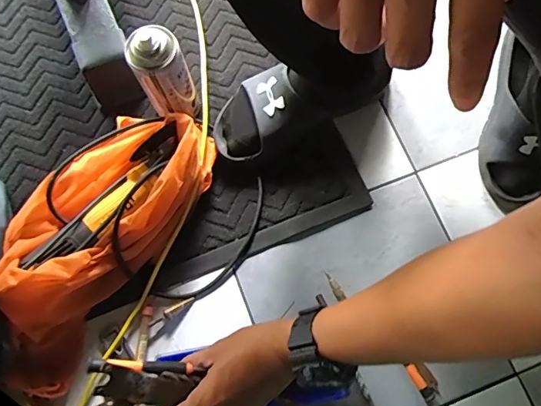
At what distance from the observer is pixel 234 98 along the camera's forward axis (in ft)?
2.225

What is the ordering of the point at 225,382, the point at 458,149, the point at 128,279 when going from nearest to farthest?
the point at 225,382, the point at 128,279, the point at 458,149

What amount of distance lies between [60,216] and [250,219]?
0.855ft

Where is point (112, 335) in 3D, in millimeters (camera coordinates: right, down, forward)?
(-211, 177, 614)

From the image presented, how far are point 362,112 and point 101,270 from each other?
0.435 meters

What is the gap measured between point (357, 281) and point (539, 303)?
0.389 m

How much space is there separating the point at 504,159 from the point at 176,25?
53.9 centimetres

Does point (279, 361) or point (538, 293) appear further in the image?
point (279, 361)

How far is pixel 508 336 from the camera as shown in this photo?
0.266 meters

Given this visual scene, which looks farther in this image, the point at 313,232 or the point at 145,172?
the point at 313,232

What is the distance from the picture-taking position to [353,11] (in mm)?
196

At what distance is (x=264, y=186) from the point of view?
0.668m

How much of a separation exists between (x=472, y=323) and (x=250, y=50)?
22.37 inches

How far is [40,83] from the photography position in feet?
2.334

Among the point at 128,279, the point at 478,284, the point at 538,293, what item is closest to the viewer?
the point at 538,293

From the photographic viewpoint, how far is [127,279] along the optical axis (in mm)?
613

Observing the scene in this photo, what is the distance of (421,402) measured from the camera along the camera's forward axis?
594 millimetres

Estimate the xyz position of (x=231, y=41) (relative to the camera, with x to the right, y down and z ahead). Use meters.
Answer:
(-0.062, -0.259, 0.733)

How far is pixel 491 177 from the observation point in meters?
0.650

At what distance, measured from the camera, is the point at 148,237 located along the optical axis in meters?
0.597

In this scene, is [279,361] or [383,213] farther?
[383,213]

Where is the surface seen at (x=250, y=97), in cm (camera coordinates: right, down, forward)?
(-2.8, -15.0, 65.0)

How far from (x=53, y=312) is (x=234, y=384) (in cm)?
26.8
